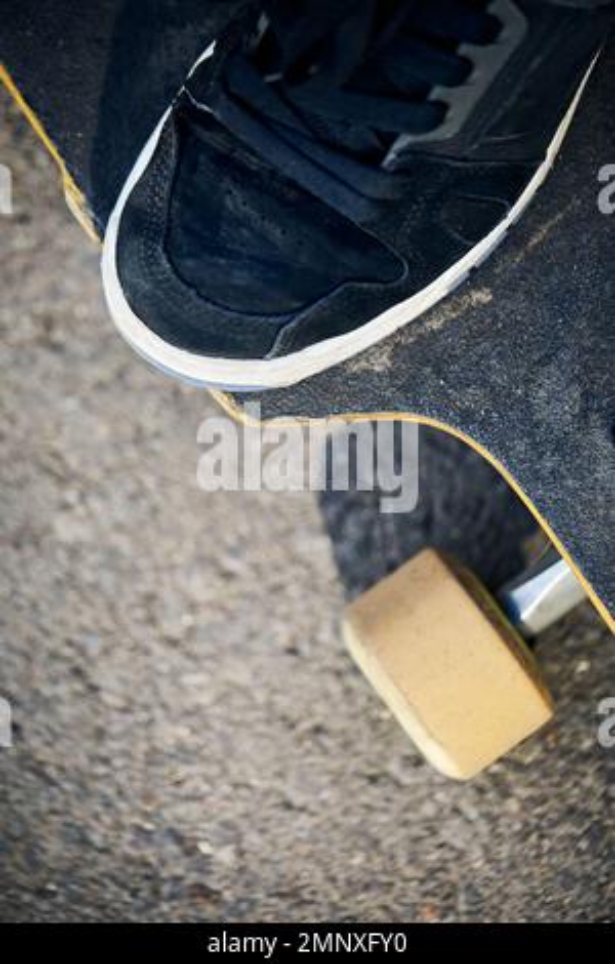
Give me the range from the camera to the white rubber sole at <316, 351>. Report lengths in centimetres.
44.4
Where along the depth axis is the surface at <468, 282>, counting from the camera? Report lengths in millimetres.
462
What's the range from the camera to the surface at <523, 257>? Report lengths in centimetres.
46.0
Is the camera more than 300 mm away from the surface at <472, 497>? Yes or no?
Yes.
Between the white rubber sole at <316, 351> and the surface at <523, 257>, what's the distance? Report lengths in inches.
2.7
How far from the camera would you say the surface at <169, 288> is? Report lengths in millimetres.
431
